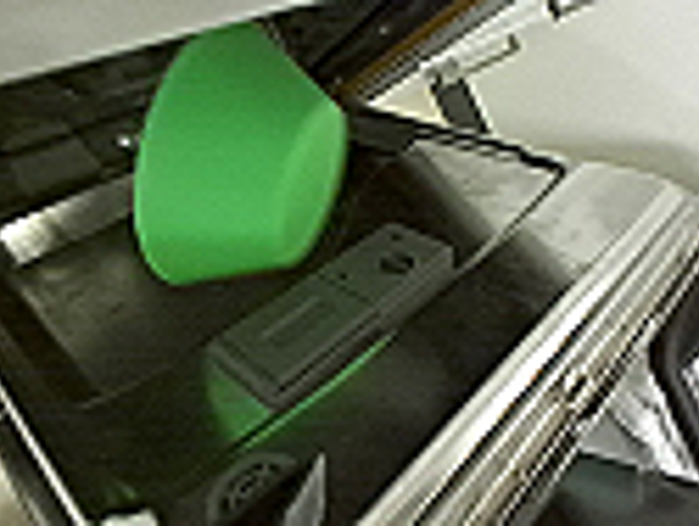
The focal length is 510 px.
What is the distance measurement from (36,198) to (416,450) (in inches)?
22.82

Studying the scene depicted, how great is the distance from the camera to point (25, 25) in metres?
0.12

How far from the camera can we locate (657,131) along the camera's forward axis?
75.8cm

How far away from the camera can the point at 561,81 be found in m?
0.84

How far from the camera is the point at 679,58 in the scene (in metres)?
0.69

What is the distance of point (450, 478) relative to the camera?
6.59 inches

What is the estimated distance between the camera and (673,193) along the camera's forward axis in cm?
29.7

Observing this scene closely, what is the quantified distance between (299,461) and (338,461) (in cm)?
1.8

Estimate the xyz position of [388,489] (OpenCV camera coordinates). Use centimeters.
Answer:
(1.2, 7.1, 15.8)

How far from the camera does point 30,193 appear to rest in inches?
23.49

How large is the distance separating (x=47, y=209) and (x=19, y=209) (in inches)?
1.07

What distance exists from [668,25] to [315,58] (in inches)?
20.22

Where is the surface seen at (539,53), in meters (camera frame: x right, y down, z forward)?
(0.321, -0.355, 0.831)

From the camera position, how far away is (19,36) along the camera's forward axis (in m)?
0.12

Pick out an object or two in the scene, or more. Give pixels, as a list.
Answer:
- dishwasher (349, 366)
